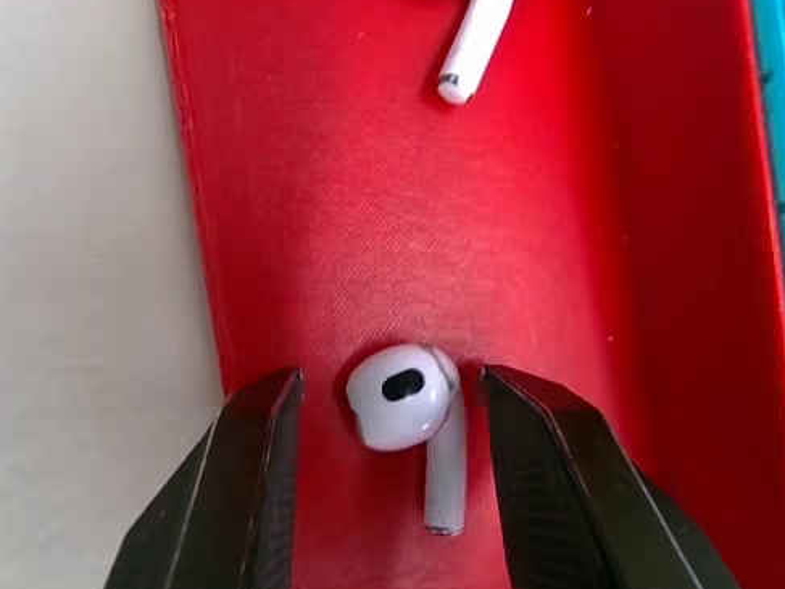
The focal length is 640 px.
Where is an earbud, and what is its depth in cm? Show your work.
Location: (405, 397)
Edges: (373, 448), (465, 434)
Apparent size = √((465 - 373)² + (448 - 434)²) = 93 px
Real size ≈ 1.5 cm
Distance from the camera = focal length · real size / apparent size = 640 · 1.5 / 93 = 10.3 cm
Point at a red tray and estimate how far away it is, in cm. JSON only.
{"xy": [566, 228], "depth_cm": 11.0}
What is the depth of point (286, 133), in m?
0.10
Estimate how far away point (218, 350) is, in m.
0.10
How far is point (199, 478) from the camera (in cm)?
6.7
